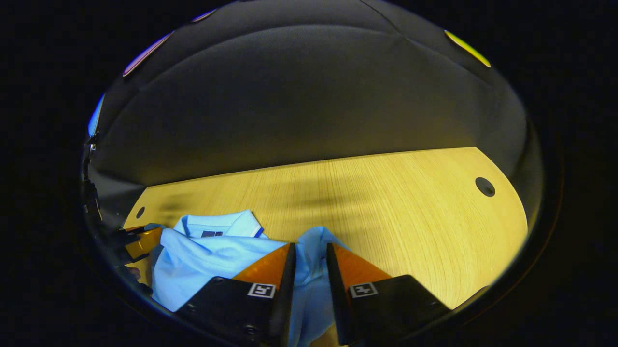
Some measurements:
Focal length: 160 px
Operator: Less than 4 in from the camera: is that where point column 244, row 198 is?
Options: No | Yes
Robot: No
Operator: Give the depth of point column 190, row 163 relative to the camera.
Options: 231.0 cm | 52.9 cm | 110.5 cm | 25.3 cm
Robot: 25.3 cm
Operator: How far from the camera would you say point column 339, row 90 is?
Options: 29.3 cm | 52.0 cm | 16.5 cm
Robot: 16.5 cm
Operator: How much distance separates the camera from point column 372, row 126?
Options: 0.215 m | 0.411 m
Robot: 0.215 m
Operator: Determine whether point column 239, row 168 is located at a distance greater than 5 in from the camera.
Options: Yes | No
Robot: Yes
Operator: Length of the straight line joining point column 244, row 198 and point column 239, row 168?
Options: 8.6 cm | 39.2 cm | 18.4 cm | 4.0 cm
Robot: 8.6 cm
